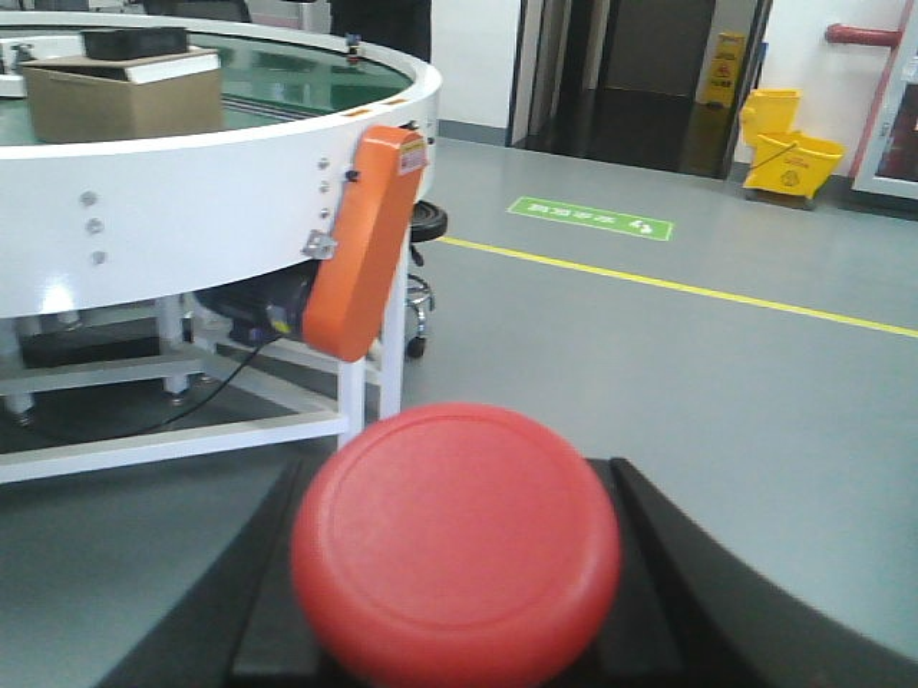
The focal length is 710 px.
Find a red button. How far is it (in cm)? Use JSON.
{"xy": [458, 561], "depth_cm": 7.7}
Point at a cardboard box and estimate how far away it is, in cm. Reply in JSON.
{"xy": [121, 88], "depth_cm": 103.5}
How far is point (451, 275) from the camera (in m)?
2.70
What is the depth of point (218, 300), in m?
1.38
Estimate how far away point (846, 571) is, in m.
1.49
